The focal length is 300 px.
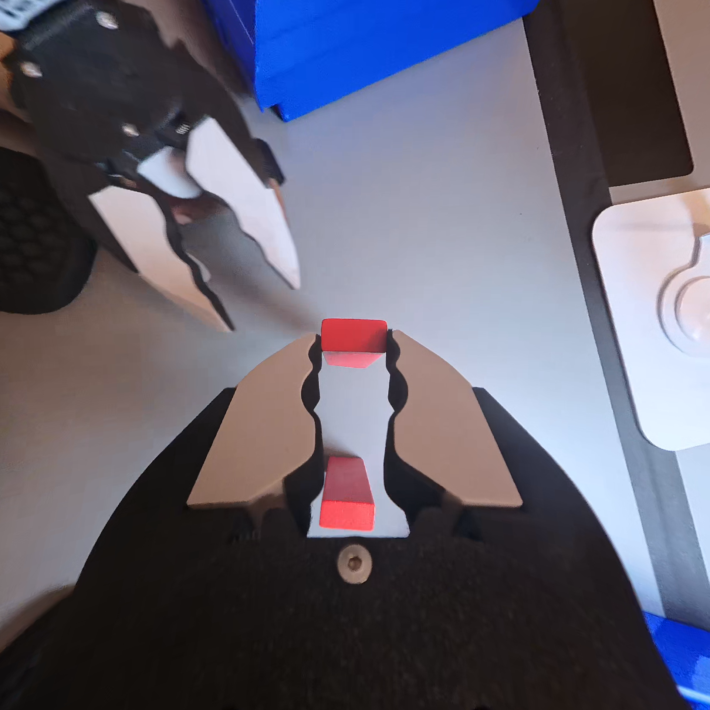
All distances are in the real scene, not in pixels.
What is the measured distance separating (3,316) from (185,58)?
25.8 cm

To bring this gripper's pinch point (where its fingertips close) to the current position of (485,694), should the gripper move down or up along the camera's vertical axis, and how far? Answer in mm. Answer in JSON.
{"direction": "down", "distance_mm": 51}

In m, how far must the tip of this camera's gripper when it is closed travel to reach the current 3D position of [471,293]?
0.169

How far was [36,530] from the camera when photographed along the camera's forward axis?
0.237m

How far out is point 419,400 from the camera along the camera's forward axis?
89 millimetres

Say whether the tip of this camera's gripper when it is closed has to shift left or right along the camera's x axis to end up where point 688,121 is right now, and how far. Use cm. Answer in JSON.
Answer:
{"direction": "right", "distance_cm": 32.3}

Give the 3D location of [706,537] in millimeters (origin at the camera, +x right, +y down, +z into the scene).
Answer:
(311, 161, 264)

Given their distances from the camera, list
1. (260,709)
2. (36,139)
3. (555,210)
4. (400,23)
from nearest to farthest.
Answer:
(260,709), (36,139), (400,23), (555,210)

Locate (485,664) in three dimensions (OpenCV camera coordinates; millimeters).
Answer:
(17, 41, 40)

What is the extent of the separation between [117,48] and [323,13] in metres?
0.131

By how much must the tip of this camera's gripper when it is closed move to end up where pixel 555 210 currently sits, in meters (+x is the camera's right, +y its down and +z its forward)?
(0.186, -0.125, 0.132)

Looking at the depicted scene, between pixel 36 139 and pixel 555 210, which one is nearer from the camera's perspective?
pixel 36 139

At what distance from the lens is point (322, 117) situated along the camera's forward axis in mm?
271

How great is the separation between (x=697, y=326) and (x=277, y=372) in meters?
0.369

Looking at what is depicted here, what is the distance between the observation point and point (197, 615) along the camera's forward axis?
4.4 centimetres

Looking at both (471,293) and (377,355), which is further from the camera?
(471,293)

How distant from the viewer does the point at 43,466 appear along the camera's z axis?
0.788 ft

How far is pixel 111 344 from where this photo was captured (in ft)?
0.819

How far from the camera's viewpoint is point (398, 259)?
26.7 centimetres

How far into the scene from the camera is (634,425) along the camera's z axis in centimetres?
26.7

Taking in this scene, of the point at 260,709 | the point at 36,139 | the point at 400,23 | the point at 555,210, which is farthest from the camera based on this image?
the point at 555,210

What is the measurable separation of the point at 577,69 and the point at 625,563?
45.7 centimetres

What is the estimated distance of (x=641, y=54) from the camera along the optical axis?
290 mm

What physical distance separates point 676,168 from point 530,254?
6.75 inches

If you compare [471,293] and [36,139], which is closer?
[36,139]

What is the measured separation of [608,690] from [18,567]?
0.377m

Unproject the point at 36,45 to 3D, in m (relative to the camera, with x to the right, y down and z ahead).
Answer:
(-0.141, -0.137, 0.132)
